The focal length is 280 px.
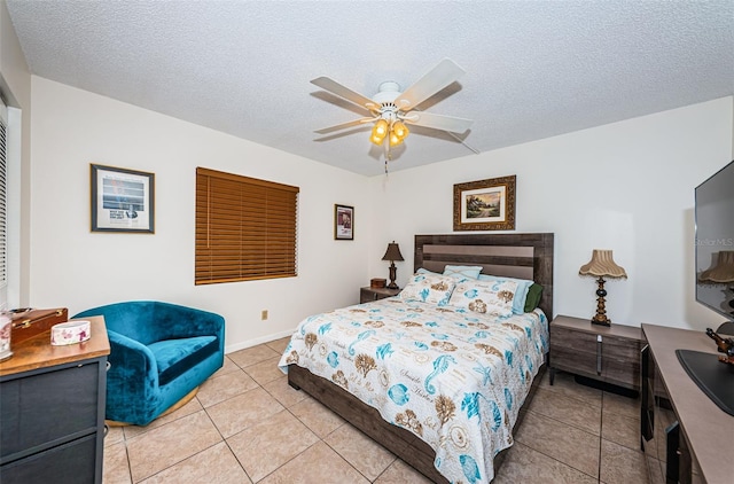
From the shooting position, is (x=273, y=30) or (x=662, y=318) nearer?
(x=273, y=30)

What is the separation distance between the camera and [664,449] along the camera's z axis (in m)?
1.19

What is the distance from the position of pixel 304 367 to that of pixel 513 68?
9.05 ft

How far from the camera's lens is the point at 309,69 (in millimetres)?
1935

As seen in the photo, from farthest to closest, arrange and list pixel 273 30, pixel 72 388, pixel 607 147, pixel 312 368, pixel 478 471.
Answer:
pixel 607 147
pixel 312 368
pixel 273 30
pixel 478 471
pixel 72 388

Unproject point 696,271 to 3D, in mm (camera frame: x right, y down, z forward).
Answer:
(2117, 188, 1802)

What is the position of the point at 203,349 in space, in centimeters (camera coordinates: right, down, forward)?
(-139, 91, 238)

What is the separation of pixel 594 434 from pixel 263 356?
3.05 m

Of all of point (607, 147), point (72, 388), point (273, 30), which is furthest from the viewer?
point (607, 147)

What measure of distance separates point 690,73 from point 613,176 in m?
0.98

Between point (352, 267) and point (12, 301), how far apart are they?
3534 millimetres

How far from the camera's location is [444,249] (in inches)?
153

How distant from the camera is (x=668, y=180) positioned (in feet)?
8.16

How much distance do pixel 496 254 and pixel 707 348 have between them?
6.34ft

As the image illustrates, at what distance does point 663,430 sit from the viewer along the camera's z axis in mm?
1257

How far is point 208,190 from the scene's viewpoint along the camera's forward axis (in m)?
3.06

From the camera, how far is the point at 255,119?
2.76m

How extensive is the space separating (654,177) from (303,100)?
3205mm

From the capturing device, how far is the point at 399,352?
180 centimetres

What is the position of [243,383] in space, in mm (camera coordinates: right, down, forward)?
(-1145, 1316, 2607)

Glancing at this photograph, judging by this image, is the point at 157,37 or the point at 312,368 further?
the point at 312,368

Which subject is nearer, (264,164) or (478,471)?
(478,471)

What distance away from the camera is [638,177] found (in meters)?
2.62
